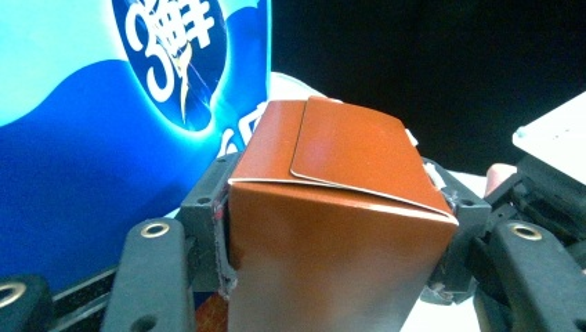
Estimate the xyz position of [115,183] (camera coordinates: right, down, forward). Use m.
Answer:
(-0.047, 0.004, 0.079)

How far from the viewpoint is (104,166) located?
0.07m

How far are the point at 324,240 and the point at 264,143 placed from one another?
3.3 centimetres

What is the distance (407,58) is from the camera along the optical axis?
34.04 inches

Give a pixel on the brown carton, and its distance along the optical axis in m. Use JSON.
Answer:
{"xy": [332, 228], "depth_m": 0.073}

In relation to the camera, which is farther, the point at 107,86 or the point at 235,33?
the point at 235,33

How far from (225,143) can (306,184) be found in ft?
0.24

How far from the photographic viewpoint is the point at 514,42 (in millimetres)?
782

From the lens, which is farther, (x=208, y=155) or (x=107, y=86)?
(x=208, y=155)

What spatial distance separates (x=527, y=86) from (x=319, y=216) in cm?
102.2

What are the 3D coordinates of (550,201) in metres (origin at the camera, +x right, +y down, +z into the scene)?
(0.153, 0.021, 0.177)

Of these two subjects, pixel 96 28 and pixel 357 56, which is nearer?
pixel 96 28

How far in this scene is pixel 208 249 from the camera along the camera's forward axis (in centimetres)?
7.8

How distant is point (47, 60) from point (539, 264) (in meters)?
0.11

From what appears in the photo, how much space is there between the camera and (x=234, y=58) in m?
0.14

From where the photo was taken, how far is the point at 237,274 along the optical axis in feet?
0.28

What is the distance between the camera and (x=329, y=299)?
3.40 inches

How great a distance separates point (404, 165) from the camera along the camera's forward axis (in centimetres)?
8.7
